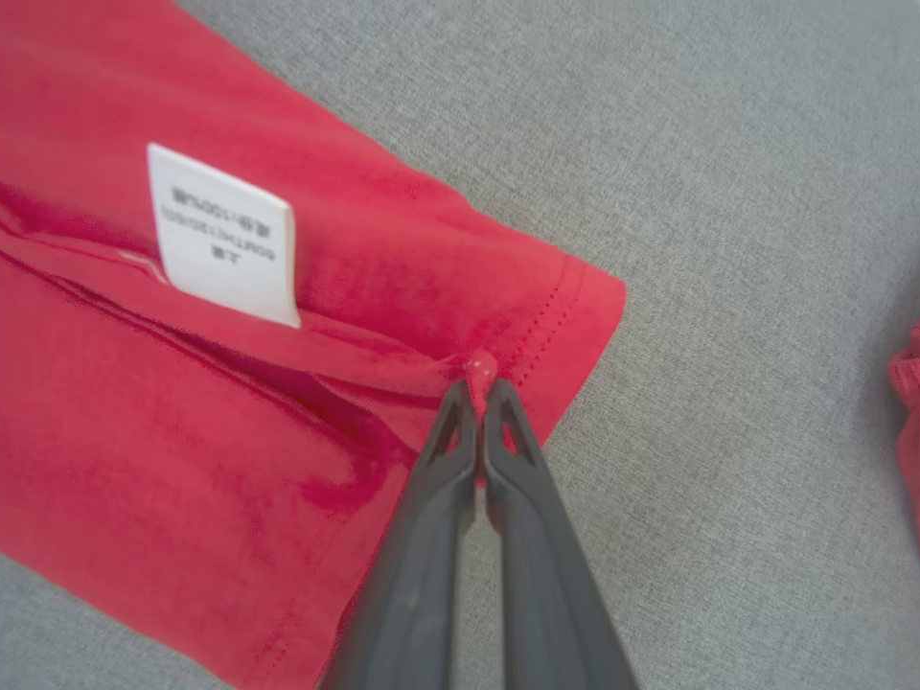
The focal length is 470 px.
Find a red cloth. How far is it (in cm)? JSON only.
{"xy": [166, 442], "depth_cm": 12.5}
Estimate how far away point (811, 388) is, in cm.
17.6
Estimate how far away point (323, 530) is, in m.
0.131
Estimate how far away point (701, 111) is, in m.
0.174
